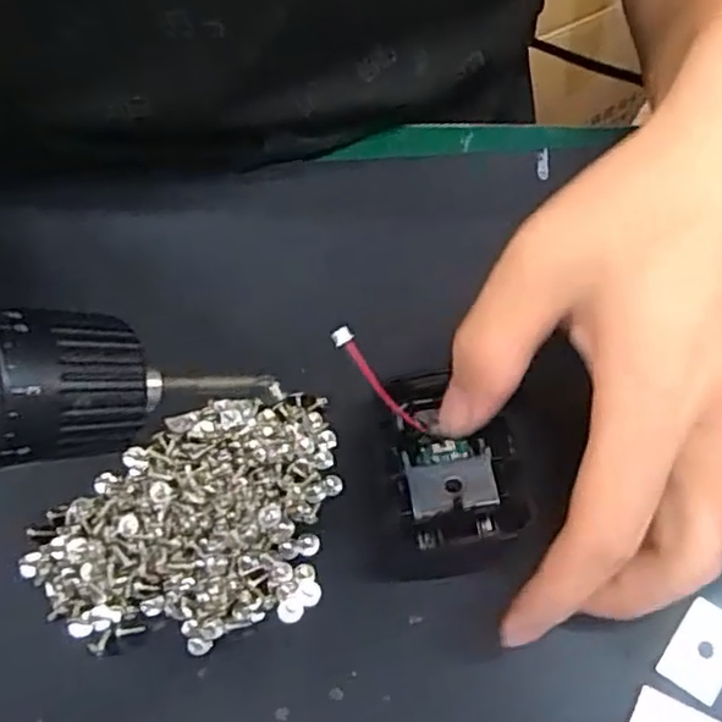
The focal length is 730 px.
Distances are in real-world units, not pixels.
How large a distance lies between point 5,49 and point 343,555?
0.193 m

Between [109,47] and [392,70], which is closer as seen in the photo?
[109,47]

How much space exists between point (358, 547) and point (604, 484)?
104mm

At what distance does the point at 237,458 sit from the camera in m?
0.266

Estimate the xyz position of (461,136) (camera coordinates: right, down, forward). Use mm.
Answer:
(45, -97, 322)

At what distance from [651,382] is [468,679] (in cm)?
11.8

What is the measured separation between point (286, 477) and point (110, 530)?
60 millimetres

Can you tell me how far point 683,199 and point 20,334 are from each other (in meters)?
0.156

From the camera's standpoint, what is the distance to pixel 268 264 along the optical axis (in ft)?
1.073

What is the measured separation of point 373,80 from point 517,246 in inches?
5.20

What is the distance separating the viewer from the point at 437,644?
0.234 m

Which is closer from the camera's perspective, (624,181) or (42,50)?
(624,181)

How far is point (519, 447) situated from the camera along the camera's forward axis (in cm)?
24.3

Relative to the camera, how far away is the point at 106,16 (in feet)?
0.826

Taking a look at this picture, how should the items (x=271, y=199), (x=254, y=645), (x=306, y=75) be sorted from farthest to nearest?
(x=271, y=199) → (x=306, y=75) → (x=254, y=645)

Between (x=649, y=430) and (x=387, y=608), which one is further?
(x=387, y=608)

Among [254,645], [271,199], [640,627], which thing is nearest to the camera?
[640,627]

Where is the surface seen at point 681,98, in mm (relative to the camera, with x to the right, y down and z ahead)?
(88, -72, 193)

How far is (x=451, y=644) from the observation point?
9.15 inches

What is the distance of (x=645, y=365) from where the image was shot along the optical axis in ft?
0.563

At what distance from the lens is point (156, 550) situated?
255mm

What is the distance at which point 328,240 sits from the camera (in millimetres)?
328

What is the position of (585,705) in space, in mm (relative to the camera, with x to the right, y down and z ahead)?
(70, 108, 215)
